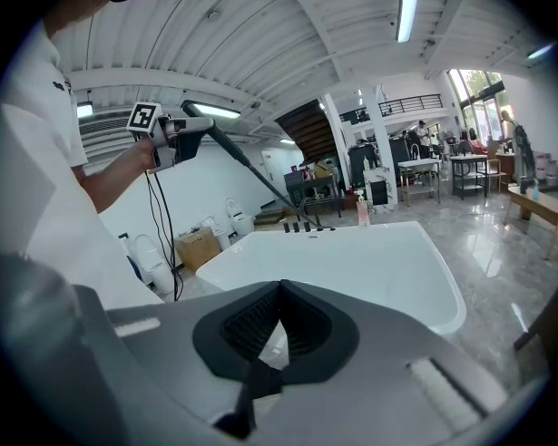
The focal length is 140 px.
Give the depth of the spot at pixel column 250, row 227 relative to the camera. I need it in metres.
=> 3.43
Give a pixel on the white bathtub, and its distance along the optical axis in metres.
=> column 355, row 260, 0.89 meters
